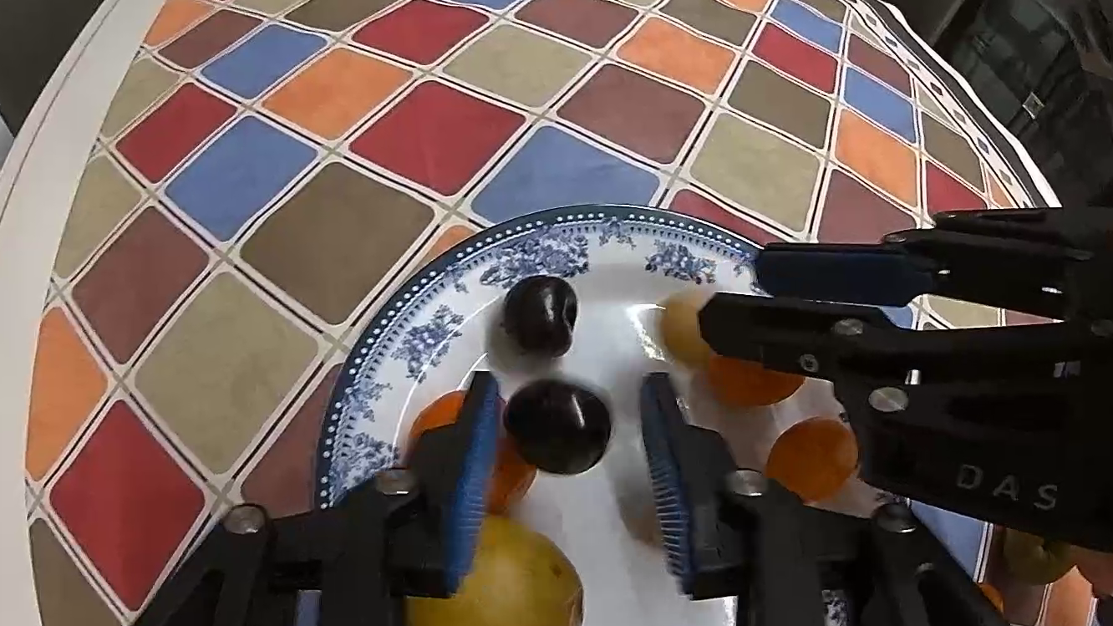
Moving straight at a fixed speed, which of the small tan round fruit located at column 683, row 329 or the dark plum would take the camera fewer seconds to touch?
The dark plum

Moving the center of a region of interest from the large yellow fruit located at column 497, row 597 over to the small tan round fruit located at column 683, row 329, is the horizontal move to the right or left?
Right

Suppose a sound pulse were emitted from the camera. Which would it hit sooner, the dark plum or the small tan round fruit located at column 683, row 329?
The dark plum

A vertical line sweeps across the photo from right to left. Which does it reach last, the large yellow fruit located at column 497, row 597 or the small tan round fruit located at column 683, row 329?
The large yellow fruit

